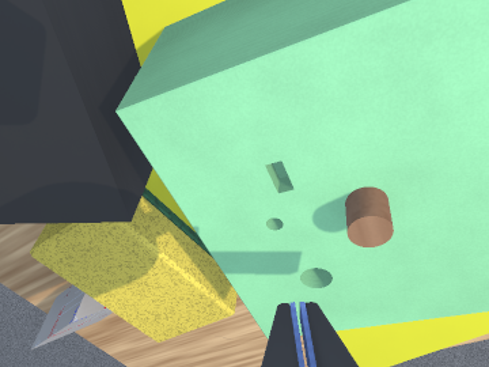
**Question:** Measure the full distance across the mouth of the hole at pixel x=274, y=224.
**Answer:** 6 millimeters

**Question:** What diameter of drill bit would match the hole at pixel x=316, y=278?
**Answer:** 13 millimeters

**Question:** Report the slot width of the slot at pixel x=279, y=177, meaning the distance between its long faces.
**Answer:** 6 millimeters

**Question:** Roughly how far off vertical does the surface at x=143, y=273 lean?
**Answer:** 90°

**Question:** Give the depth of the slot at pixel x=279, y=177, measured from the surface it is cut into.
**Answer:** 8 millimeters

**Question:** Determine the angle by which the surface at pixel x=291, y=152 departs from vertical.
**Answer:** 90°

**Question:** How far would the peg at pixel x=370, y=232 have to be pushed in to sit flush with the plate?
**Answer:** 14 millimeters

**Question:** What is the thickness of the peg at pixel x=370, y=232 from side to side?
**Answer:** 14 millimeters

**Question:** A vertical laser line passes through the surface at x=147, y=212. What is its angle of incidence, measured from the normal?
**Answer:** 89°

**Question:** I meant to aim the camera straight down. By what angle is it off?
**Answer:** 39°

